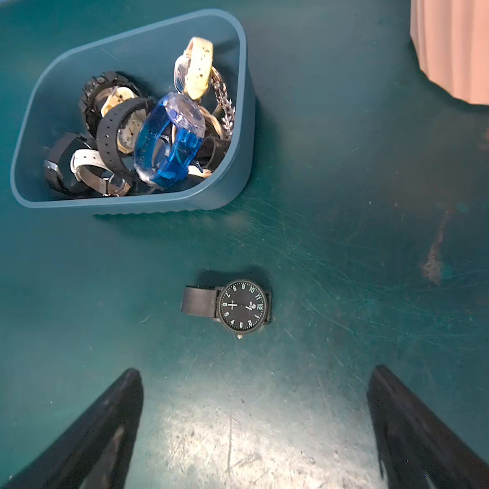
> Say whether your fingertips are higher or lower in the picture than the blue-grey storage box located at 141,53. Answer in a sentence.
The fingertips are lower in the picture.
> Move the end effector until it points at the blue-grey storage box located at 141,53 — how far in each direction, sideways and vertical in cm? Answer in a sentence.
Move the gripper 11.1 cm to the left and 11.7 cm up.
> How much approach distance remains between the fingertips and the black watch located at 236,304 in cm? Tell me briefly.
I'd say 11.1 cm.
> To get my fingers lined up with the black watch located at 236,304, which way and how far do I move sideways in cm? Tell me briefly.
Estimate: 1.0 cm to the left.
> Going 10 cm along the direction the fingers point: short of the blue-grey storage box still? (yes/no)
yes
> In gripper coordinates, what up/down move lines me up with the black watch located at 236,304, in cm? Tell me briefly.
It's 5.7 cm down in the gripper's frame.
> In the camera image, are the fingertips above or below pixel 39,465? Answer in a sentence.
The fingertips appear above pixel 39,465 in the camera image.
